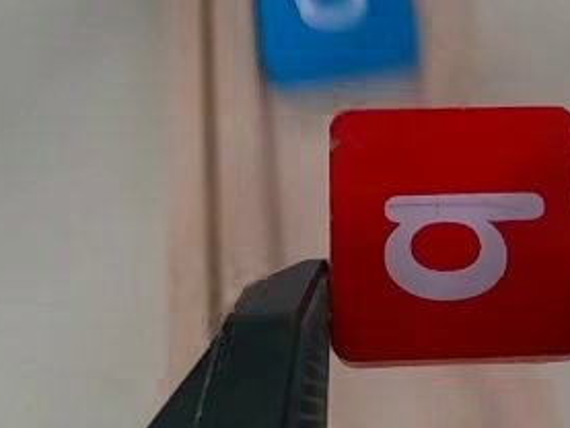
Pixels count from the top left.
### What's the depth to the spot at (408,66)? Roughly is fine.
Roughly 7 inches.

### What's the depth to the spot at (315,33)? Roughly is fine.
Roughly 7 inches.

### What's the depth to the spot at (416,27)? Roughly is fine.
Roughly 7 inches.

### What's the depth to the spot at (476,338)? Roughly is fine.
Roughly 4 inches.

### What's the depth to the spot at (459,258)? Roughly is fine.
Roughly 4 inches.

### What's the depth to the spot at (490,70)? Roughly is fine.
Roughly 7 inches.

